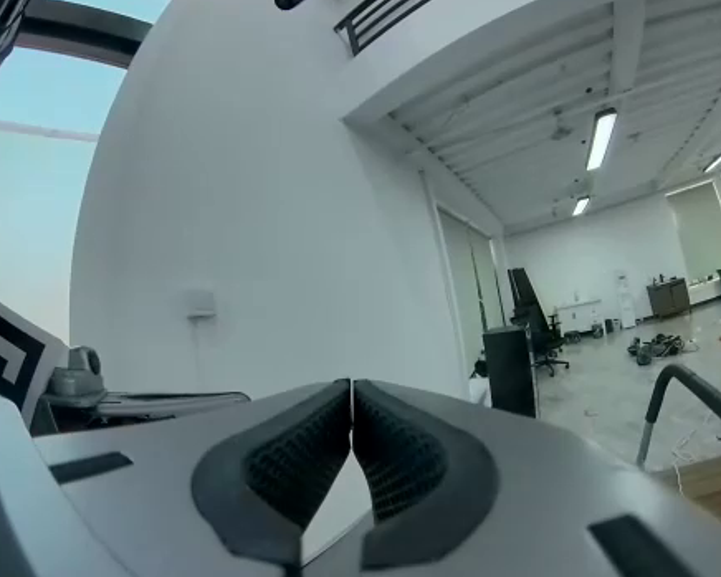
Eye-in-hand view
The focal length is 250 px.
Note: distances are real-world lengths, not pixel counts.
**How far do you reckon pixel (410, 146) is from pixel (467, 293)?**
~84 in

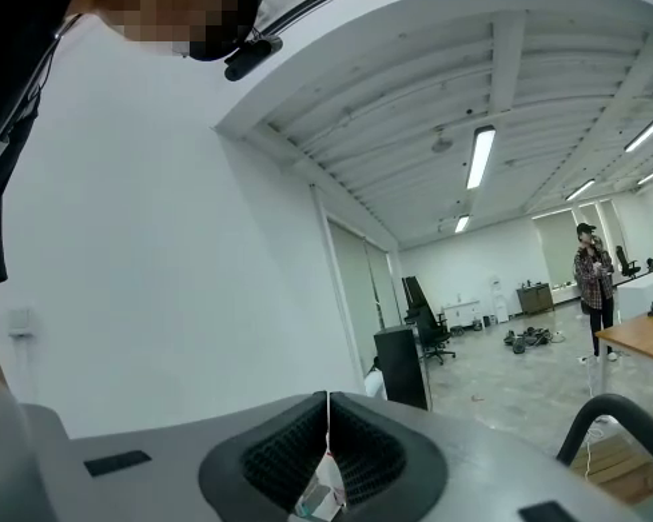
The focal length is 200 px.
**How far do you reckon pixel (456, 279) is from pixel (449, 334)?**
~66 in

